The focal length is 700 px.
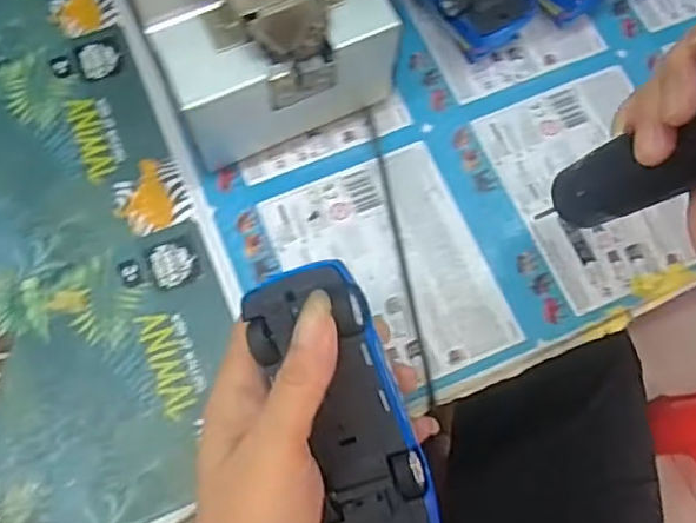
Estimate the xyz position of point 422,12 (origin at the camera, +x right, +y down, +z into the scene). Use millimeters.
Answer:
(48, -163, 448)

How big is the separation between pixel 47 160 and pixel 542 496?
0.425m

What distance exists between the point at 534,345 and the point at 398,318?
0.249ft

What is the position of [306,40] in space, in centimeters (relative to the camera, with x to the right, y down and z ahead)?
(-2.1, -11.3, 35.1)

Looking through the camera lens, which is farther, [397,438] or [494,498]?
[494,498]

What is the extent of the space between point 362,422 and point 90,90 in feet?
0.887

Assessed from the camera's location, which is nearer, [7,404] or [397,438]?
[397,438]

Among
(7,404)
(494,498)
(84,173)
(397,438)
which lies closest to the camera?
(397,438)

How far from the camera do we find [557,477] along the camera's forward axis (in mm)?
551

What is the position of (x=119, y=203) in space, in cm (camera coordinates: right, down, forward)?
(-13.3, -3.4, 41.0)

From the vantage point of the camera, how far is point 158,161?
42.0 cm

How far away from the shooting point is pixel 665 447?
110.1 cm

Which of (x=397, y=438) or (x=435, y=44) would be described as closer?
(x=397, y=438)

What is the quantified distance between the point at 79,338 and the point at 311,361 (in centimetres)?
16.1

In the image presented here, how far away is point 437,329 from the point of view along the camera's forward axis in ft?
1.300

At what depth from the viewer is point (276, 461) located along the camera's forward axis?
10.77 inches

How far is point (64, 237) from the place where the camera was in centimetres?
40.3

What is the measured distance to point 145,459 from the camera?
14.46 inches

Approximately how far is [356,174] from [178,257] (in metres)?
0.115

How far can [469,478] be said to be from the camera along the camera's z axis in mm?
561

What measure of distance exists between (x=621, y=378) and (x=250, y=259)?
13.87 inches

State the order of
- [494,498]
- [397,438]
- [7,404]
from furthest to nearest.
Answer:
[494,498] > [7,404] > [397,438]

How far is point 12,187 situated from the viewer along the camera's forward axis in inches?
16.12
